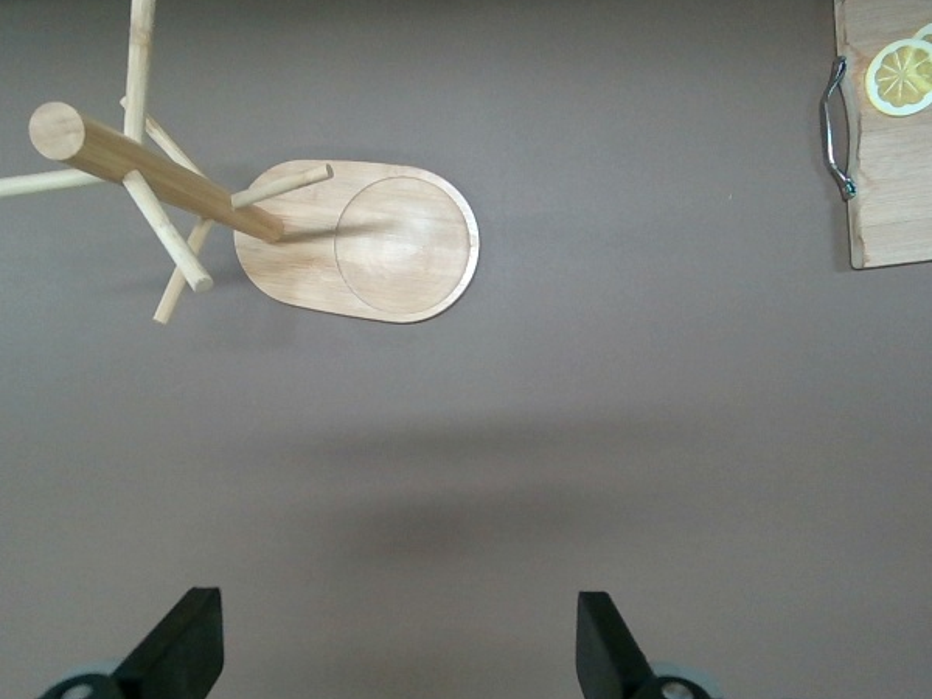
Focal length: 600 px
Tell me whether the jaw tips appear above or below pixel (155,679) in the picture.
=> Above.
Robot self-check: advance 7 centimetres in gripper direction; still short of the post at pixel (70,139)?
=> Yes.
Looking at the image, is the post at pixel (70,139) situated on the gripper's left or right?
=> Left.
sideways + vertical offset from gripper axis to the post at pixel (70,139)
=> 15.0 centimetres left, 15.6 centimetres up.
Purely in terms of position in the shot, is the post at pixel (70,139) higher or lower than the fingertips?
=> Higher.
